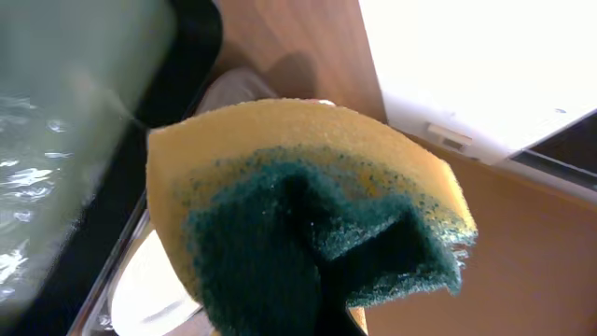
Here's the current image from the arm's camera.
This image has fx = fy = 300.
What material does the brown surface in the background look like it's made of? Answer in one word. Wood
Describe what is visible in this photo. A yellow sponge with a dark green scouring side fills the middle of the view, close to the camera and bent into a curve. Behind it is a brown surface, with a white object at the upper right. On the left there is something pale green and shiny with a black edge.
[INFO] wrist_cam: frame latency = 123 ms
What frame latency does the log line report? The log line reports a frame latency of 123 ms.
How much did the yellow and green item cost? Can't tell from the photo.
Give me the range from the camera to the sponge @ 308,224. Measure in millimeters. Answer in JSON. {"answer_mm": 66}
